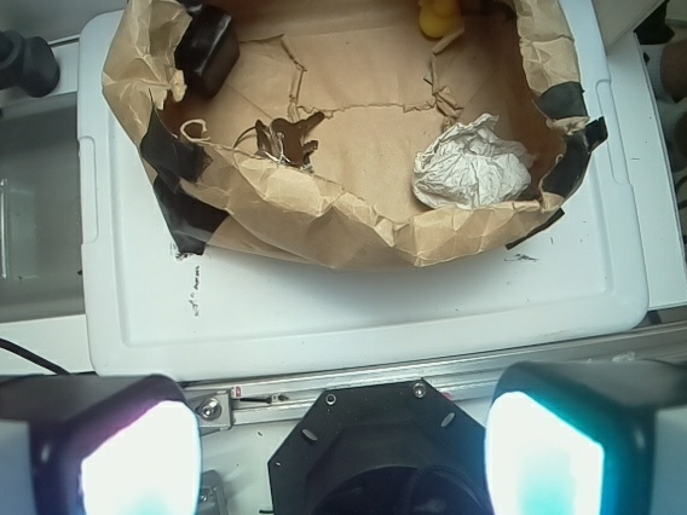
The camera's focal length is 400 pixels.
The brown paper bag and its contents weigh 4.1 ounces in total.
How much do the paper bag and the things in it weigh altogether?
4.1 ounces
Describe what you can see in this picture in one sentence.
An open brown paper bag patched with black tape sits on a white plastic surface, holding a crumpled ball of white paper, a dark object, a brown item and something small and yellow, with my two gripper fingers at the bottom of the view.
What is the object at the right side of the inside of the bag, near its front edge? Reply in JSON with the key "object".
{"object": "crumpled white paper"}
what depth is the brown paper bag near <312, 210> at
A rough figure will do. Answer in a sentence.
It's roughly 182 millimeters from the lens.
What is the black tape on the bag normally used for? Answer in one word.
Sticking
